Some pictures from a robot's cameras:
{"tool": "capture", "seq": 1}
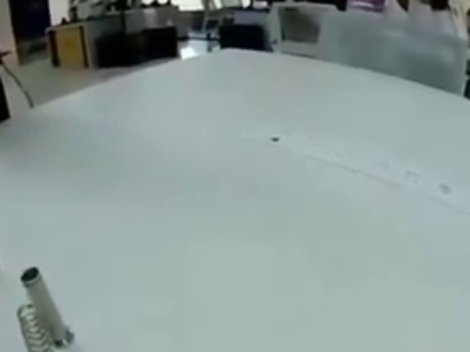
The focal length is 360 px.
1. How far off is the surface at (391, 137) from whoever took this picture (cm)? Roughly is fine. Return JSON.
{"result_cm": 49}
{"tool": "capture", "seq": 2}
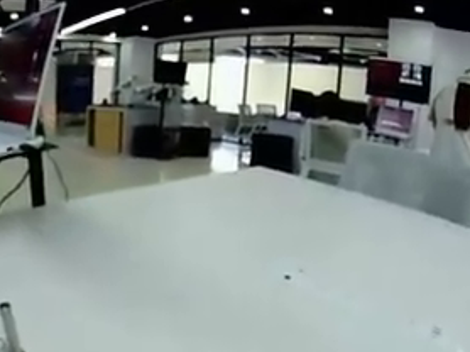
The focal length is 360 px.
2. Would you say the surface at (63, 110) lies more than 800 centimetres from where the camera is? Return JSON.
{"result": false}
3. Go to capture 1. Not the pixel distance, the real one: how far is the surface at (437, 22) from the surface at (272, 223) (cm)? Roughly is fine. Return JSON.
{"result_cm": 209}
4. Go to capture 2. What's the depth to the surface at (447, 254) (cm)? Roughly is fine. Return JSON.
{"result_cm": 63}
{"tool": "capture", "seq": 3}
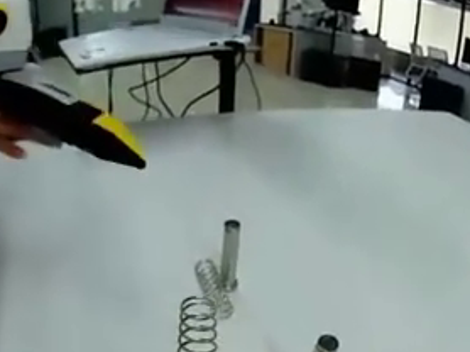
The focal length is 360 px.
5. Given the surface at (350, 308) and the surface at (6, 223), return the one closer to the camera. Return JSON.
{"result": "surface at (350, 308)"}
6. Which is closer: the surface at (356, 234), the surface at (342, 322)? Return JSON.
{"result": "surface at (342, 322)"}
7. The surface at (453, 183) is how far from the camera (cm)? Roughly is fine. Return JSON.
{"result_cm": 51}
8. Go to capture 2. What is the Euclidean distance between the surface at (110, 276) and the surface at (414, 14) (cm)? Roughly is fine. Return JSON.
{"result_cm": 545}
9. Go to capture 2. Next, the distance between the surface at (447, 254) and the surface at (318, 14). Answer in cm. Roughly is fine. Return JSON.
{"result_cm": 555}
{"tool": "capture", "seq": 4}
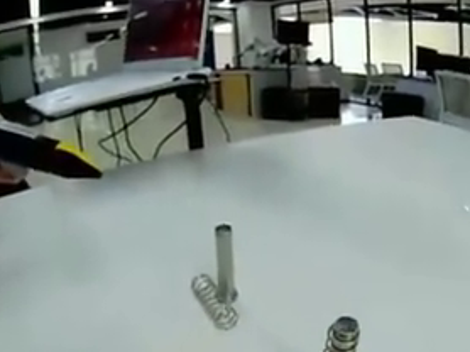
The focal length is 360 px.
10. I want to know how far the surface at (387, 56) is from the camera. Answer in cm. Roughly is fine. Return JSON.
{"result_cm": 524}
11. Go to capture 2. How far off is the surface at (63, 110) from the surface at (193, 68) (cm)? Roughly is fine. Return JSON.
{"result_cm": 219}
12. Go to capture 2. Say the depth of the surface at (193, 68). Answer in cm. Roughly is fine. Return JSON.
{"result_cm": 564}
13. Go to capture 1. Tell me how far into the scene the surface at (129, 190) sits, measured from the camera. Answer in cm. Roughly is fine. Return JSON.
{"result_cm": 35}
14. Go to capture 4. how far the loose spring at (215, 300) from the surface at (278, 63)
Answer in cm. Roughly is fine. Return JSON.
{"result_cm": 538}
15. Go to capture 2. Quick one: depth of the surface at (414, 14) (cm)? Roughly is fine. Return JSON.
{"result_cm": 436}
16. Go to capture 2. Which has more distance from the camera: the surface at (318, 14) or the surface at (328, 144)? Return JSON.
{"result": "surface at (318, 14)"}
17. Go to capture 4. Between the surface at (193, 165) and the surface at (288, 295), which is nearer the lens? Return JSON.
{"result": "surface at (288, 295)"}
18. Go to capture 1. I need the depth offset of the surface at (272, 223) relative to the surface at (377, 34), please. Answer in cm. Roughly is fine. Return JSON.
{"result_cm": -67}
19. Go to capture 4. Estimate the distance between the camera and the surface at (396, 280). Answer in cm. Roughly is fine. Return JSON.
{"result_cm": 27}
